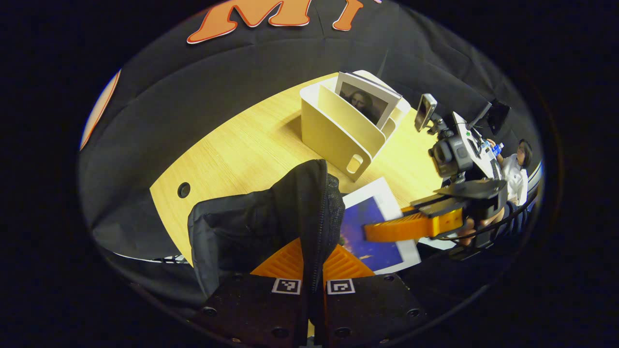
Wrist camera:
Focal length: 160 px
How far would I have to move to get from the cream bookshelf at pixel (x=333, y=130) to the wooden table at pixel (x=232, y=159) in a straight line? Approx. 31.8 centimeters
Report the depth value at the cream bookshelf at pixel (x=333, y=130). Approx. 32.3 centimeters
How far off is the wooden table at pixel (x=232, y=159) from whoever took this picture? Approx. 43.7 centimeters
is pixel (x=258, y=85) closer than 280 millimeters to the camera No
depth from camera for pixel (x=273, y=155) Approx. 45.0 centimeters
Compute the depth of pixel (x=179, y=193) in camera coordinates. Approx. 37.4 centimeters
